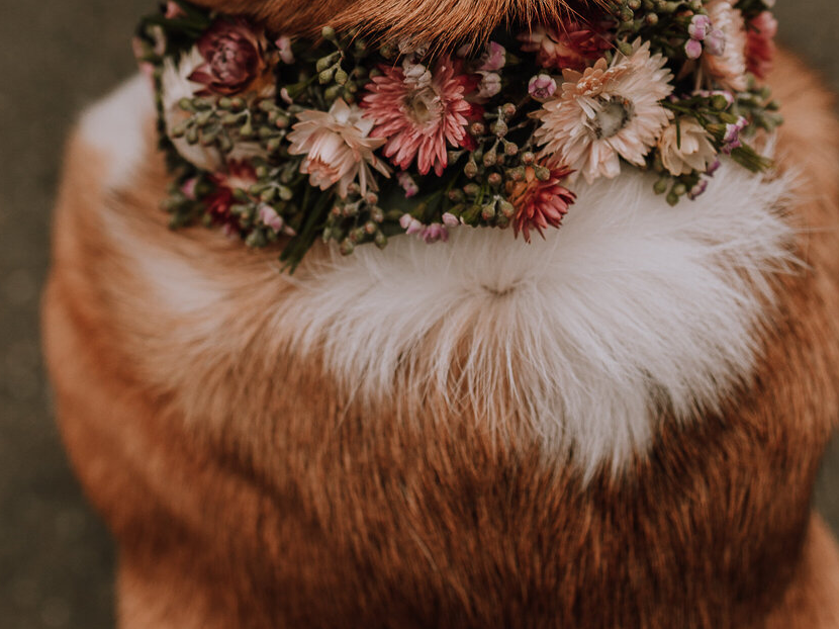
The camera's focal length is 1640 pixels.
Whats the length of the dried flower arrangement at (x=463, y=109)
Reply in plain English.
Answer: Taking its longest dimension, the dried flower arrangement at (x=463, y=109) measures about 0.170 m.
